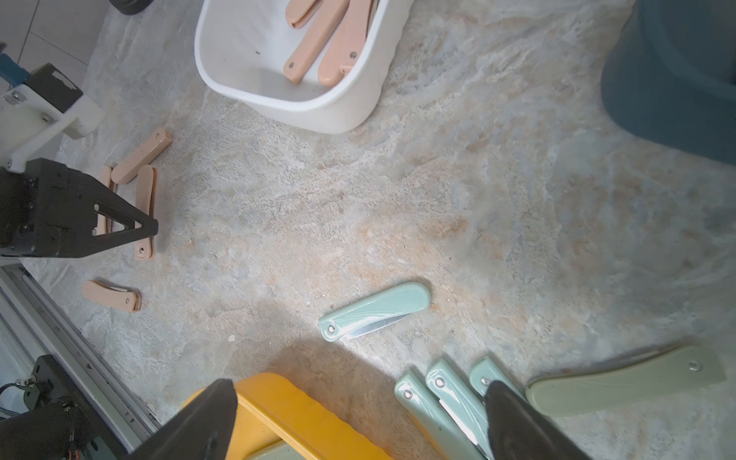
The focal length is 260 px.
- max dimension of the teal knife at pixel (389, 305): 0.10 meters.
